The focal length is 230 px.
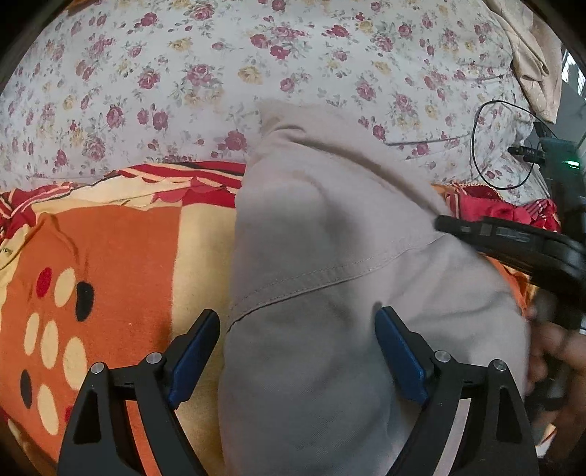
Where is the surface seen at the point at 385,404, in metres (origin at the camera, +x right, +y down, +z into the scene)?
(0.040, 0.069, 0.078)

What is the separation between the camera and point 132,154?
0.191 metres

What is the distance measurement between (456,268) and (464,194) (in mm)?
228

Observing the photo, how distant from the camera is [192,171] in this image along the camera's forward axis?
0.707 ft

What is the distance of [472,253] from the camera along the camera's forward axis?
0.443ft

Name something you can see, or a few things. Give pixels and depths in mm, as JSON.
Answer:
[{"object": "orange patterned blanket", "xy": [121, 264], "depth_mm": 137}, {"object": "grey garment", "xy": [322, 256], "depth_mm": 116}, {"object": "floral bedsheet", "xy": [220, 66], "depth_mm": 171}]

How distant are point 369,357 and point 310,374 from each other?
0.029m

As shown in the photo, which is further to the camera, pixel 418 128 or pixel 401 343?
pixel 418 128

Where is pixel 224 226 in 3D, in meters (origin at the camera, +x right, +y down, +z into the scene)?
(-0.061, -0.020, 0.183)

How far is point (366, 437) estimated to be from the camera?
6.7 cm

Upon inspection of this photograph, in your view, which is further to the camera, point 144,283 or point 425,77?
point 425,77

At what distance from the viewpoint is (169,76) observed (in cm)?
16.0

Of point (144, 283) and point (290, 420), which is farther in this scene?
point (144, 283)

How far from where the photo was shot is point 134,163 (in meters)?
0.198

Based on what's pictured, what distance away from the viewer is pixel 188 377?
70mm

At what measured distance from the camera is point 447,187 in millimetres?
293

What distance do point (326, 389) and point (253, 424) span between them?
0.035m

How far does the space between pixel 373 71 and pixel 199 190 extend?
0.850ft
